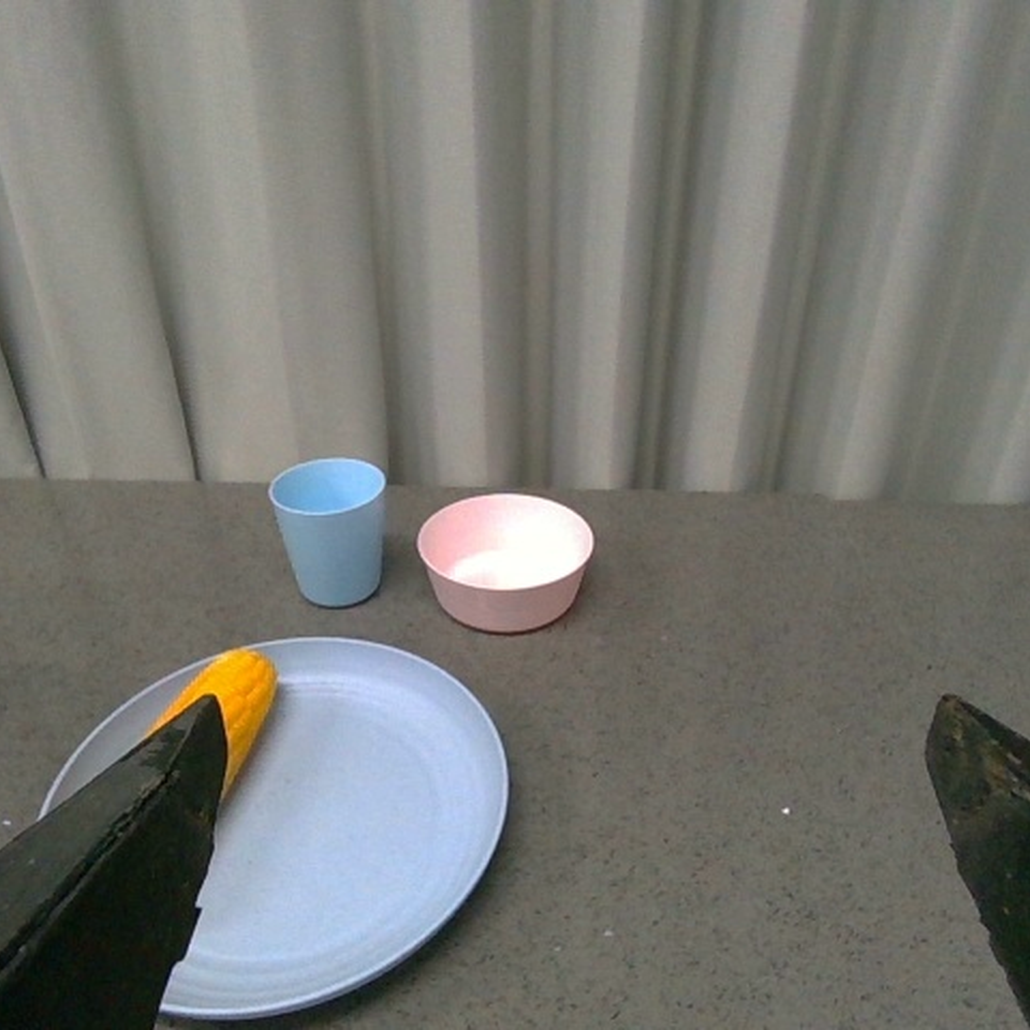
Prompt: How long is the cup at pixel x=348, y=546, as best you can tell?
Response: 10.4 centimeters

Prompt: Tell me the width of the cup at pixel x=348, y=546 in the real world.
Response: 6.6 centimeters

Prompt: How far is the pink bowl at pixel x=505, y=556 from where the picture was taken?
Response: 63.6 centimeters

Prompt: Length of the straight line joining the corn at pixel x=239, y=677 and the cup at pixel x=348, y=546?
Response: 12.6 centimeters

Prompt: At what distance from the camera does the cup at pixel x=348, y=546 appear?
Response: 56.4 centimeters

